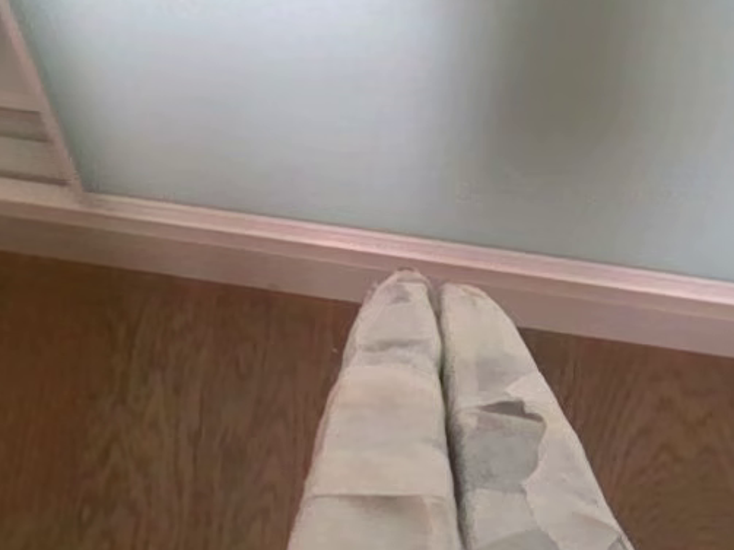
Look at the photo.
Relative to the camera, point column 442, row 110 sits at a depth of 0.61 m.
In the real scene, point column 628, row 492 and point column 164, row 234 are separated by 0.41 m, point to point.
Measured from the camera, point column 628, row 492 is 0.70 m away.
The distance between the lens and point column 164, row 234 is 0.75 m.
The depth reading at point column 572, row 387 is 0.74 m.
